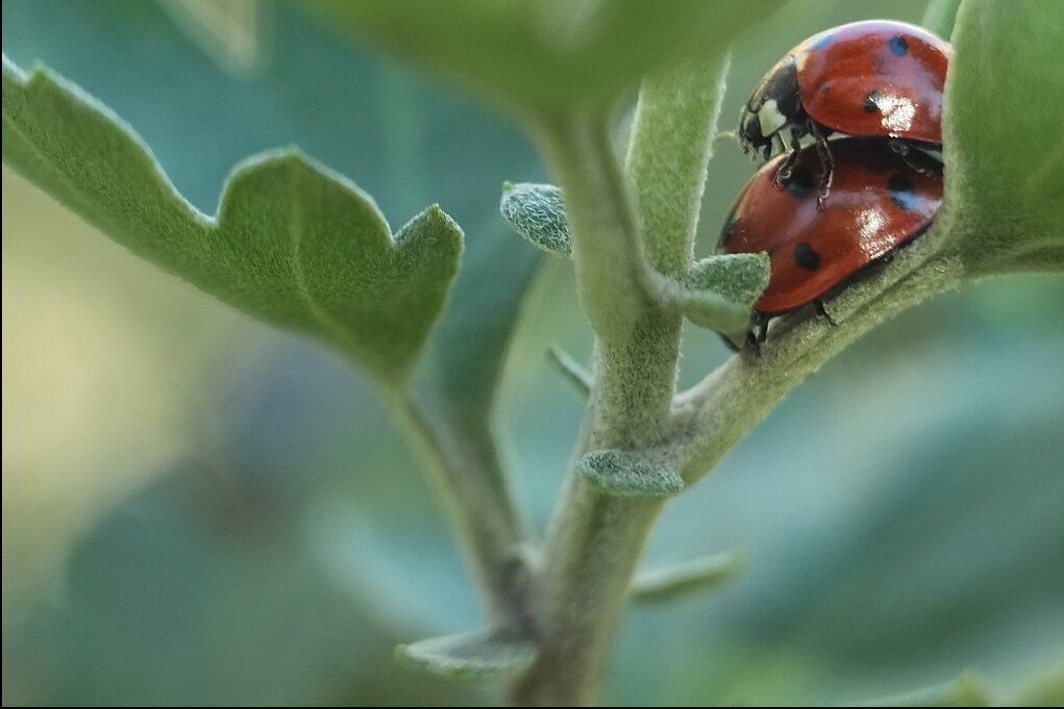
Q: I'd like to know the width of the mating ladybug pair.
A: 0.7 cm.
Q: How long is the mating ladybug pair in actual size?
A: 1.1 cm.
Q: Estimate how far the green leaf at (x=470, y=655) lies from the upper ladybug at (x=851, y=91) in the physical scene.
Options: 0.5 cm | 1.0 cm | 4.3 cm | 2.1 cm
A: 2.1 cm
